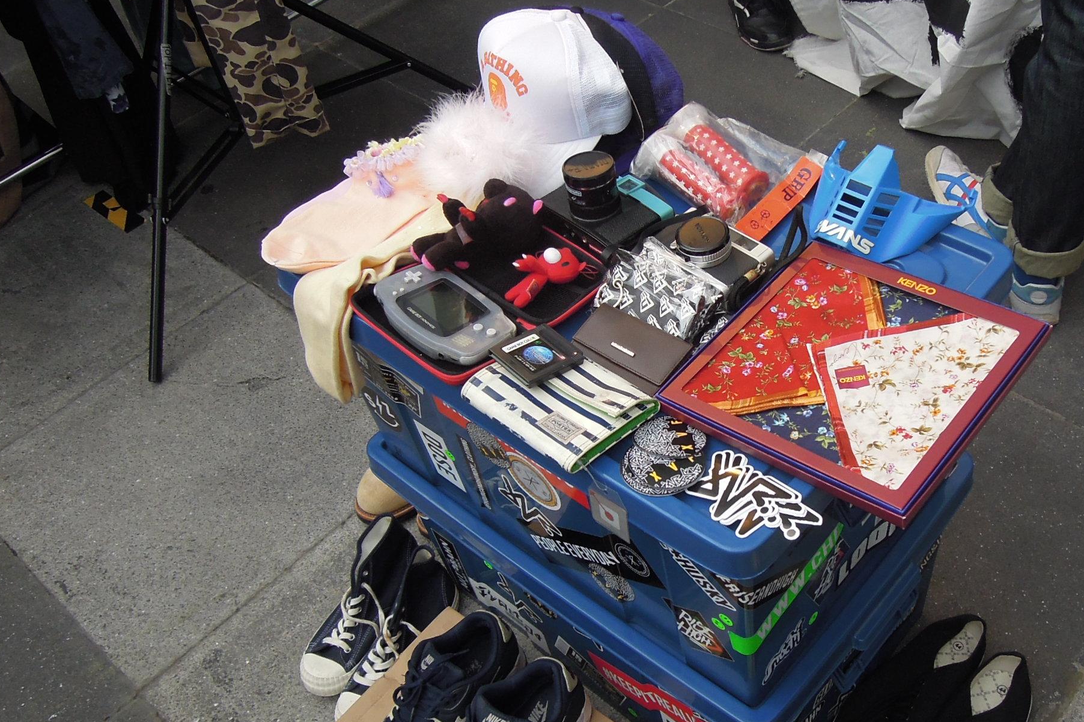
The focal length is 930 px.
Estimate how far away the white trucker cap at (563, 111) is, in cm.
159.9
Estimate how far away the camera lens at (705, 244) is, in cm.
135.8
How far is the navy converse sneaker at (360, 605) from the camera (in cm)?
199.3
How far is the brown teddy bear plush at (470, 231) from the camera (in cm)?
144.3
